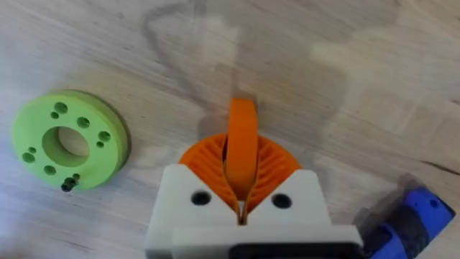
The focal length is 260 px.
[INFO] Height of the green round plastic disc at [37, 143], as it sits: 0.8 inches
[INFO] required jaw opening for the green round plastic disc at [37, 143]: 3.4 inches
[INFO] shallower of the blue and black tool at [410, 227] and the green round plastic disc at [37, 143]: the green round plastic disc
